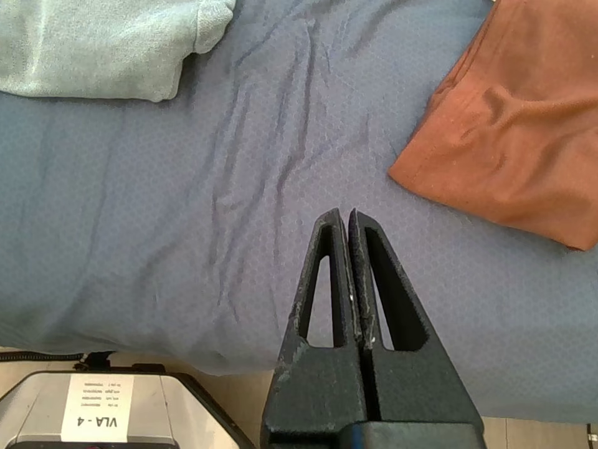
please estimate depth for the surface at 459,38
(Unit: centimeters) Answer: 33.2 cm
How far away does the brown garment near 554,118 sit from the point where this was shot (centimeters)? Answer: 26.7 cm
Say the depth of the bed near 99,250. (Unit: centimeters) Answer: 33.2 cm
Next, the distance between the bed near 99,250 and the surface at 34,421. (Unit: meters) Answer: 0.469 m
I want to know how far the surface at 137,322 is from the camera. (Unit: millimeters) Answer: 330 mm
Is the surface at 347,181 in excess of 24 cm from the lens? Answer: yes
